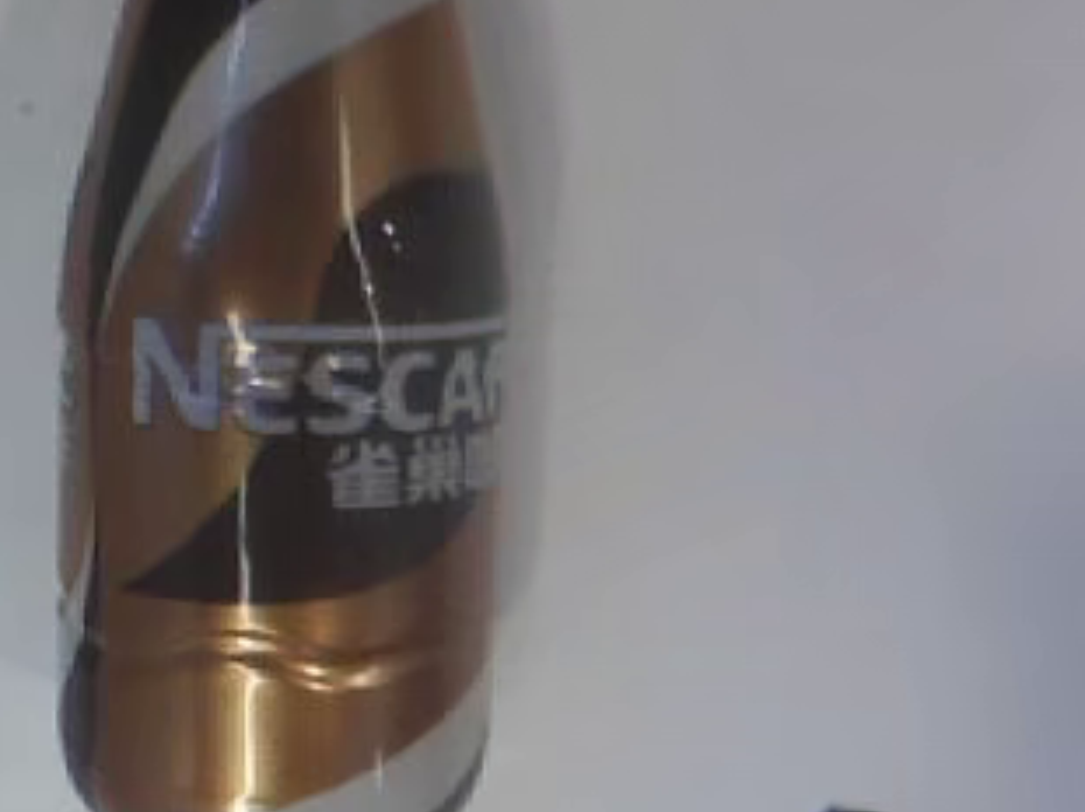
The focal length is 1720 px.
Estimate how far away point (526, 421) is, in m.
0.25
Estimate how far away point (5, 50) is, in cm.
24.7
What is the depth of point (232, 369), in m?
0.20
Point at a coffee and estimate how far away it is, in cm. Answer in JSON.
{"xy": [288, 334], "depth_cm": 19.4}
